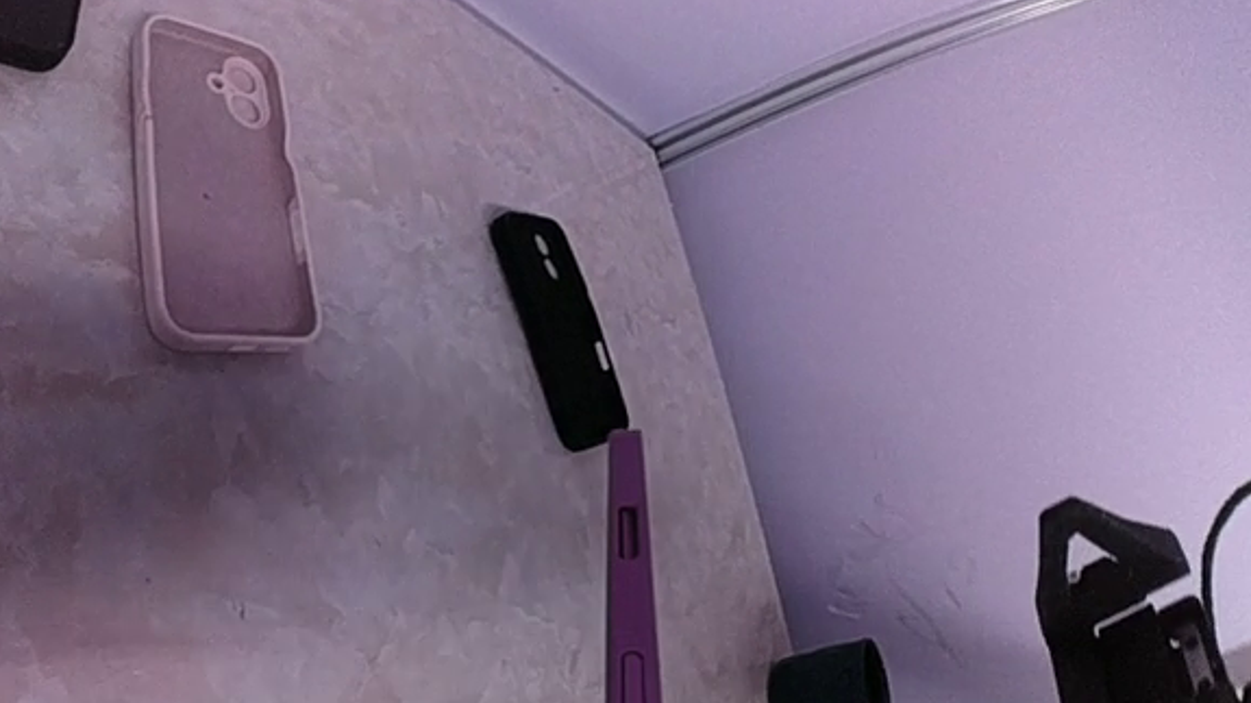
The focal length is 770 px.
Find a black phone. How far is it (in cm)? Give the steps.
Position in the image: (575, 368)
Edge pixels: (523, 214), (600, 443)
Apparent size = sqrt((600 - 523)^2 + (443 - 214)^2) = 242 px
Real size ≈ 15.4 cm
Depth = focal length * real size / apparent size = 770 * 15.4 / 242 = 49.0 cm
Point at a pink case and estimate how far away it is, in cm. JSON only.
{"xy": [223, 227], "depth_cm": 26.6}
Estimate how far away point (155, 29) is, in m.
0.251
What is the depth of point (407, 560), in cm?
31.4
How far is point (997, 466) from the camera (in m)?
0.677
